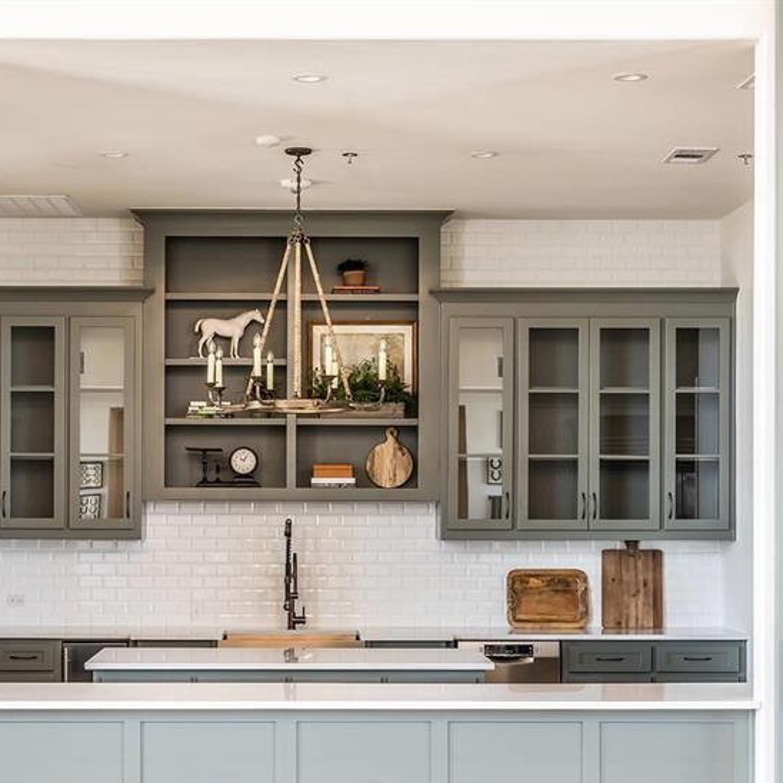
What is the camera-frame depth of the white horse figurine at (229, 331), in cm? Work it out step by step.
Edge pixels: (194, 333), (265, 321)
True size across the line of sight ≈ 36.1 cm
Apparent size = √((265 - 194)² + (333 - 321)²) = 72 px
Focal length ≈ 1470 px
Distance = focal length · true size / apparent size = 1470 · 36.1 / 72 = 737.0 cm
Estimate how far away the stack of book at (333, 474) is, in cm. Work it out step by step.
Edge pixels: (310, 478), (356, 477)
True size across the line of sight ≈ 23.2 cm
Apparent size = √((356 - 310)² + (478 - 477)²) = 46 px
Distance = focal length · true size / apparent size = 1470 · 23.2 / 46 = 741.4 cm
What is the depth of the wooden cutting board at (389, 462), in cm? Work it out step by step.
Edge pixels: (389, 428), (389, 489)
True size across the line of sight ≈ 31.1 cm
Apparent size = 489 - 428 = 61 px
Distance = focal length · true size / apparent size = 1470 · 31.1 / 61 = 749.5 cm
